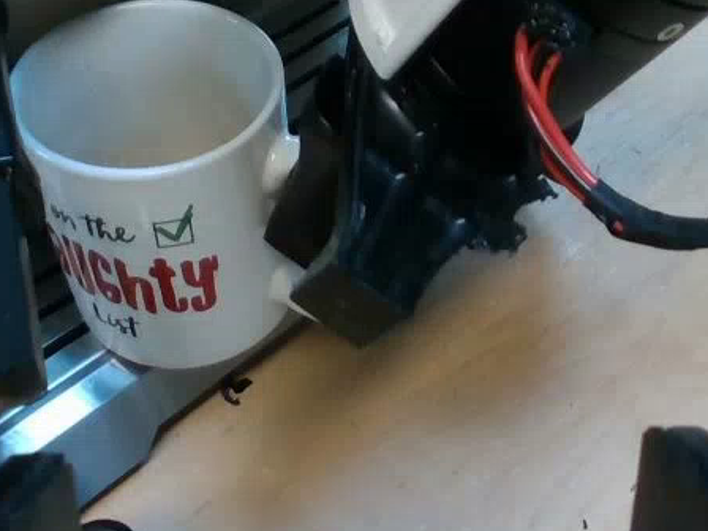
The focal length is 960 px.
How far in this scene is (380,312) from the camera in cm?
20.2

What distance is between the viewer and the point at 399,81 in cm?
21.9

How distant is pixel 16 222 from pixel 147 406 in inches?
6.61

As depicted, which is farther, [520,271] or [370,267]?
[520,271]

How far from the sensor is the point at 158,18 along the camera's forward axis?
322mm

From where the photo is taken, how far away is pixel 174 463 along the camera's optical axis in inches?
14.58

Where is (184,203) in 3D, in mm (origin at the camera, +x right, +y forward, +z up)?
(-49, 274, 18)

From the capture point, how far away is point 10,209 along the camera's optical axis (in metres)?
0.189

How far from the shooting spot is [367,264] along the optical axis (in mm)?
198

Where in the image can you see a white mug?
[147, 179]

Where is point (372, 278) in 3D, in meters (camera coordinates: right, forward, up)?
(0.004, 0.197, -0.003)

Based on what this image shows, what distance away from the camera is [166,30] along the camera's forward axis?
1.064ft

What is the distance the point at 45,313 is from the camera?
0.346m

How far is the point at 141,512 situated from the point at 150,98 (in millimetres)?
153

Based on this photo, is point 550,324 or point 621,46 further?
point 550,324

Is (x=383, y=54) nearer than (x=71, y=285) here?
Yes

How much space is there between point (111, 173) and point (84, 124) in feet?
0.216

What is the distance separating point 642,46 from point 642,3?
1.5cm
